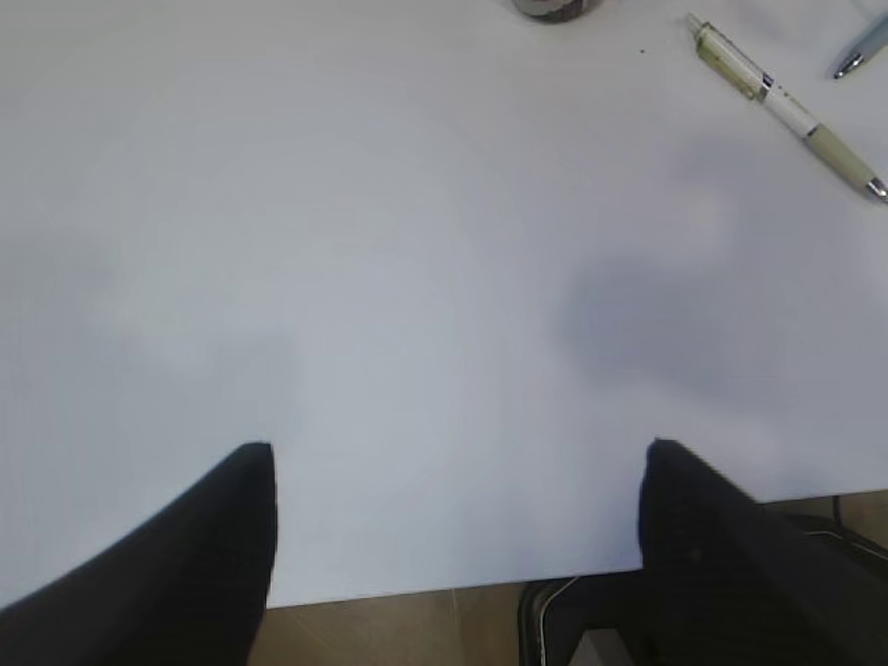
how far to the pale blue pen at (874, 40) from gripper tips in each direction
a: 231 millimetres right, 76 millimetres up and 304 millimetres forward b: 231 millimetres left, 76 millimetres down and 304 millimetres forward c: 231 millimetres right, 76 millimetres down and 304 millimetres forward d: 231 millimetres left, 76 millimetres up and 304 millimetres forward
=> a
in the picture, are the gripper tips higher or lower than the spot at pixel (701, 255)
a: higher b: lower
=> b
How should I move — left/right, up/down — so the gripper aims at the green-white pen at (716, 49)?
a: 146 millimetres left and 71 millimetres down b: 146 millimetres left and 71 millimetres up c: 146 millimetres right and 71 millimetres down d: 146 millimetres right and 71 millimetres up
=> d
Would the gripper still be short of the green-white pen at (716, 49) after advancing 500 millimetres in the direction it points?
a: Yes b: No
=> b
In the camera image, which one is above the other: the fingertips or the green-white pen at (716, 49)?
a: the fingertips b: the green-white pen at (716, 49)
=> b
